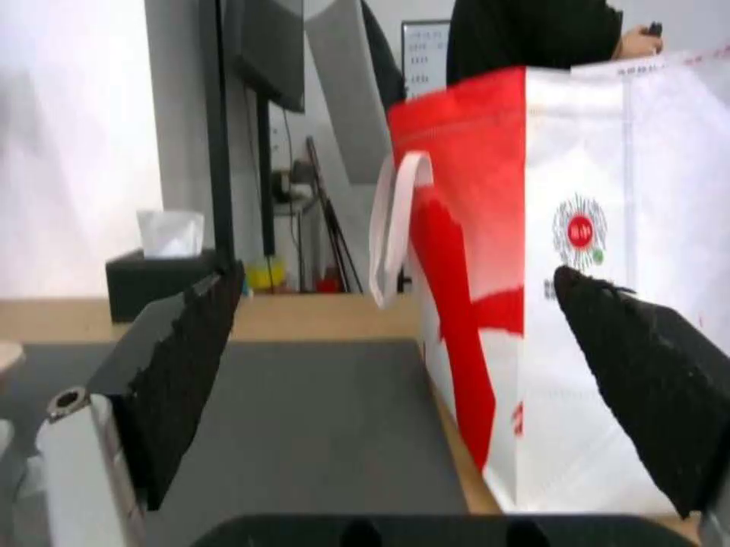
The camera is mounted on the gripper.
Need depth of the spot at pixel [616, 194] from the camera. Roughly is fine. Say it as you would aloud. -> two hundred ninety-four millimetres
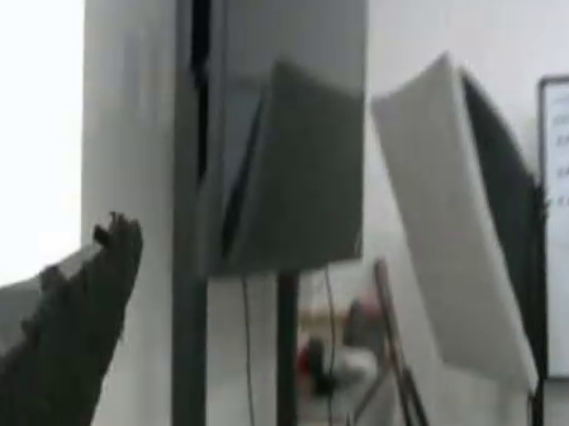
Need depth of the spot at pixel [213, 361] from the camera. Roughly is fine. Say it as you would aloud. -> one thousand seventy-seven millimetres
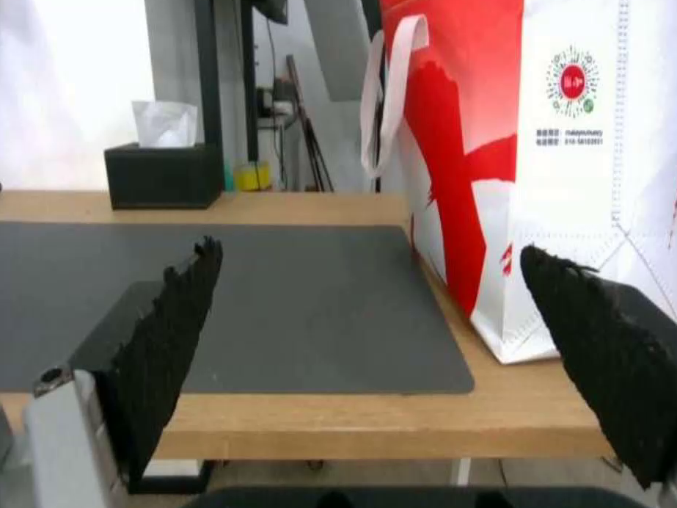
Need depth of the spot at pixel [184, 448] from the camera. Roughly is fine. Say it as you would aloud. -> two hundred eighty-two millimetres
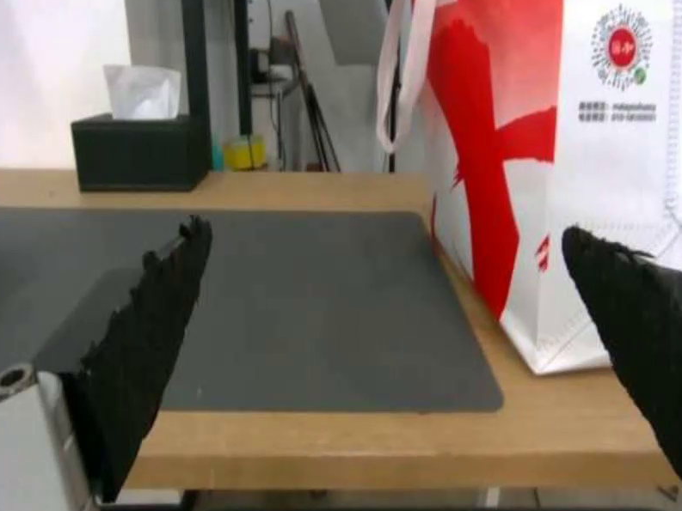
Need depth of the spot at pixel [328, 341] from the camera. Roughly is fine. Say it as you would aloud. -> three hundred eighty-one millimetres
